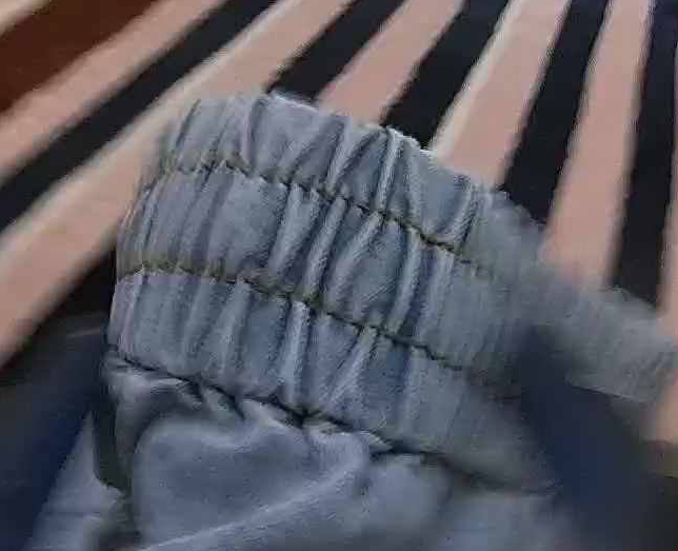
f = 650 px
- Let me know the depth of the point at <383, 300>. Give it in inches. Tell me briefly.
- Looks like 3.7 inches.
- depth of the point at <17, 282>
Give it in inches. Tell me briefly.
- 10.0 inches, roughly.
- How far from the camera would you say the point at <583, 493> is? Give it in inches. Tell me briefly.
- 3.0 inches from the camera.
